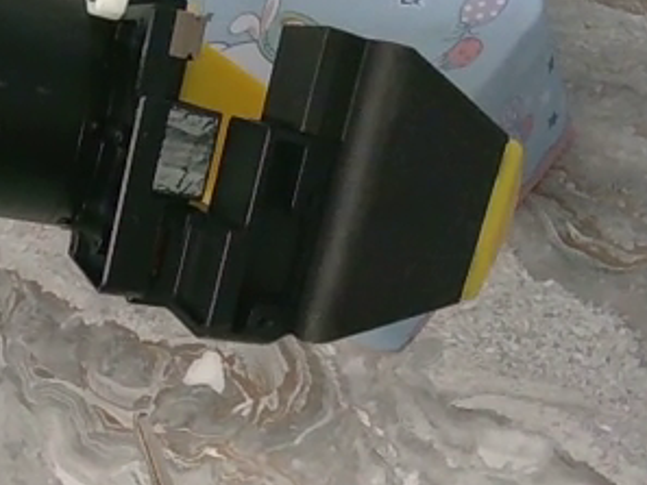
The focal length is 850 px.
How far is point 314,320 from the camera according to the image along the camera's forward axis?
0.17m

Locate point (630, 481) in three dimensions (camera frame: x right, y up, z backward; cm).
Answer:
(9.7, -7.7, -28.3)

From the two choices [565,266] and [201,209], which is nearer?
[201,209]

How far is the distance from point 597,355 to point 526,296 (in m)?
0.03

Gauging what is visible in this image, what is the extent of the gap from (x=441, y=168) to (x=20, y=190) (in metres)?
0.09

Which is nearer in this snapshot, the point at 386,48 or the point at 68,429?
the point at 386,48

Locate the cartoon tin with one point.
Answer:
(473, 22)

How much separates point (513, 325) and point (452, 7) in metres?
0.12

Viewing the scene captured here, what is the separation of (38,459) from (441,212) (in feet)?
0.91

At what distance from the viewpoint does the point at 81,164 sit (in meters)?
0.18

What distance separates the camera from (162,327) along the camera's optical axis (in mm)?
389

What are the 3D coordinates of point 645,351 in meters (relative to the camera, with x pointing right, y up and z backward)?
(0.107, -0.037, -0.302)

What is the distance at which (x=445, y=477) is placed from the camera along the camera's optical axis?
30.5cm

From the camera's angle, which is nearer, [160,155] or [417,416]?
[160,155]

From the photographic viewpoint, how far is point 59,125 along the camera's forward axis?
17.9cm

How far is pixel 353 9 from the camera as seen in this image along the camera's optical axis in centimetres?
32.9

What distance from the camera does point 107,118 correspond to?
183 millimetres

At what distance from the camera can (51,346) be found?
0.41 metres
